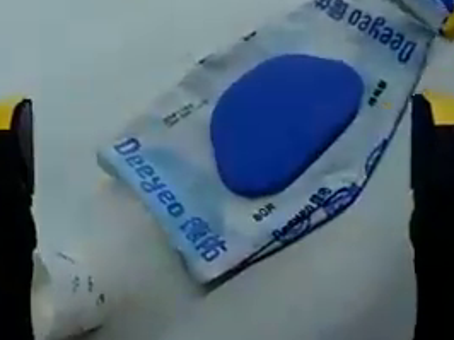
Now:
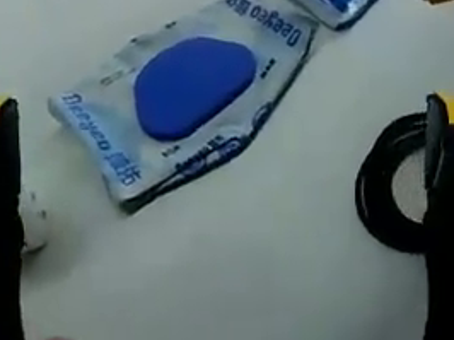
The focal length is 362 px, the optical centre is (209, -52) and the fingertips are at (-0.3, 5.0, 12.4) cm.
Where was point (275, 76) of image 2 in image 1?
[389, 103]
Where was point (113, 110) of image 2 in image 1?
[184, 159]
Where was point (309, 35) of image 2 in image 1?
[425, 48]
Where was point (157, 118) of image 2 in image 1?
[243, 168]
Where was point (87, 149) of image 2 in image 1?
[154, 217]
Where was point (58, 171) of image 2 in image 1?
[115, 242]
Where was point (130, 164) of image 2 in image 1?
[211, 233]
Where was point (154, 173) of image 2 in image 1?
[244, 243]
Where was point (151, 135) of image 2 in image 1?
[236, 192]
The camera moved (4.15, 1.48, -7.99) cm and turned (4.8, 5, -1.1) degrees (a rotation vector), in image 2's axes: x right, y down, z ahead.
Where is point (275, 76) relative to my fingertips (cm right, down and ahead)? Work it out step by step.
Match in image 1: (389, 103)
Lens distortion: too large to triangulate
Depth ≈ 27.5 cm
Right of the camera ≈ 5.3 cm
Down from the camera ≈ 10.2 cm
From the fingertips = (right, down, depth) − fingertips = (5.3, 10.2, 27.5) − (-0.3, 5.0, 12.4) = (5.6, 5.2, 15.1) cm
Between the fingers? no
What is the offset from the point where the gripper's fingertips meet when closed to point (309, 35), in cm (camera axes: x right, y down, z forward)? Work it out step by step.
Match in image 1: (425, 48)
Lens distortion: too large to triangulate
Depth ≈ 29.3 cm
Right of the camera ≈ 8.5 cm
Down from the camera ≈ 7.3 cm
From the fingertips = (right, down, depth) − fingertips = (8.5, 7.3, 29.3) − (-0.3, 5.0, 12.4) = (8.8, 2.3, 16.9) cm
Between the fingers? no
